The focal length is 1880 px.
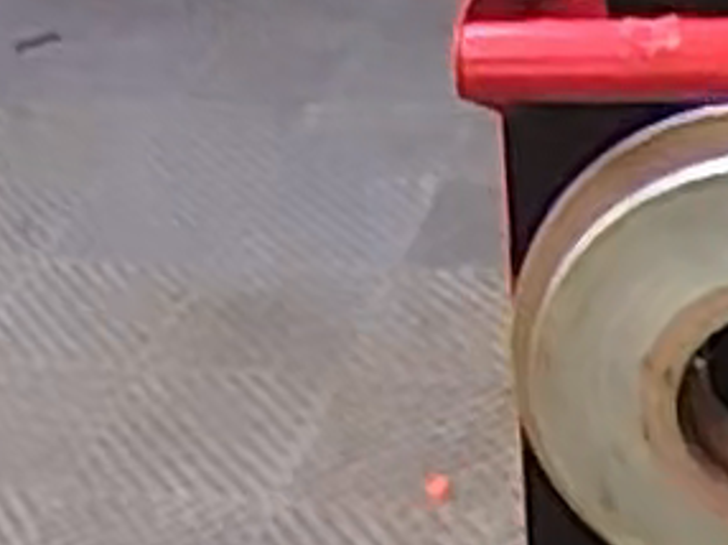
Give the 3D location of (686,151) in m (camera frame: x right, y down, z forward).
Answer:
(0.096, -0.036, 0.556)

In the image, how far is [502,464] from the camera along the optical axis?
5.108 ft

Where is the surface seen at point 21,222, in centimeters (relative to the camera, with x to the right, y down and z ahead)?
(-36.5, -5.3, 203.8)

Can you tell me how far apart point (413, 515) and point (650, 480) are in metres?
0.948

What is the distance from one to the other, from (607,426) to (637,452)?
0.013 m

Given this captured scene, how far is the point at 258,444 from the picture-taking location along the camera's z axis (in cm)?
165.8

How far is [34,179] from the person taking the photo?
2092 mm

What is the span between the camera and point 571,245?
0.578 metres

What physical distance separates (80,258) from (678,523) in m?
1.389

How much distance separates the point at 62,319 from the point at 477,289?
404 millimetres

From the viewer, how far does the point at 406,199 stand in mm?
2087

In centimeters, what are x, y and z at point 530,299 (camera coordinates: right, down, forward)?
(5.3, 0.8, 59.4)

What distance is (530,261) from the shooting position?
23.23 inches

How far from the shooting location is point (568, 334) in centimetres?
59.3

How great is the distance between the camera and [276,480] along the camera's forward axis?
1.618 meters

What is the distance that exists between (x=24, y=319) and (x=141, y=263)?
13.8 centimetres

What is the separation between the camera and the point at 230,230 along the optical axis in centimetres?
199.7
